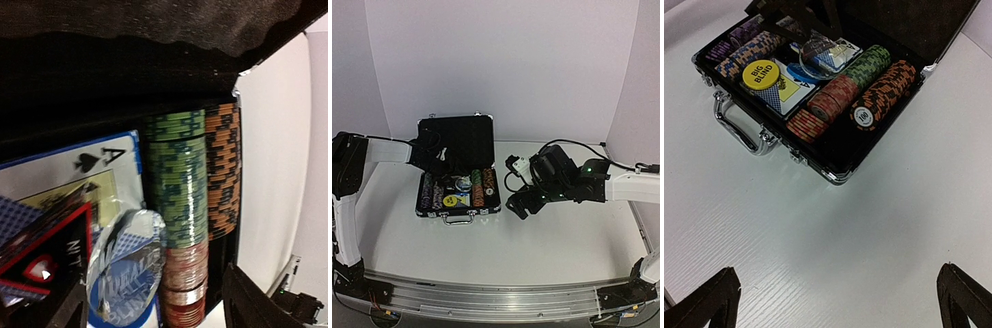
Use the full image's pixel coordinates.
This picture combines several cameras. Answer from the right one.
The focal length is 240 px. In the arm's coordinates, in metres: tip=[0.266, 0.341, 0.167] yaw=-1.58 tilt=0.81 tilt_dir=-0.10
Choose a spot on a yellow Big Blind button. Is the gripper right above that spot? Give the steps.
Yellow Big Blind button: at (760, 74)
Spot straight below the gripper: (823, 260)
Error right in the picture ≈ -0.087 m
Error up in the picture ≈ 0.228 m
Picture right, in the arm's axes = (cos(yaw), sin(yaw)) = (cos(-1.58), sin(-1.58)) = (-0.009, -1.000)
Picture up, in the arm's axes = (-sin(yaw), cos(yaw)) = (1.000, -0.009)
Move = error right × picture right + error up × picture up = -0.087 × (-0.009, -1.000) + 0.228 × (1.000, -0.009) = (0.229, 0.085) m
New position = tip + move = (0.266, 0.341) + (0.229, 0.085) = (0.495, 0.426) m
Length of the move = √(0.229² + 0.085²) = 0.244 m
Lined up (within 0.02 m)? 0.244 ≥ 0.02, so no
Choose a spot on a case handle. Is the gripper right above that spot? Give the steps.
Case handle: at (736, 130)
Spot straight below the gripper: (823, 260)
Error right in the picture ≈ -0.114 m
Error up in the picture ≈ 0.158 m
Picture right, in the arm's axes = (cos(yaw), sin(yaw)) = (cos(-1.58), sin(-1.58)) = (-0.009, -1.000)
Picture up, in the arm's axes = (-sin(yaw), cos(yaw)) = (1.000, -0.009)
Move = error right × picture right + error up × picture up = -0.114 × (-0.009, -1.000) + 0.158 × (1.000, -0.009) = (0.159, 0.113) m
New position = tip + move = (0.266, 0.341) + (0.159, 0.113) = (0.425, 0.454) m
Length of the move = √(0.159² + 0.113²) = 0.195 m
Lined up (within 0.02 m)? 0.195 ≥ 0.02, so no
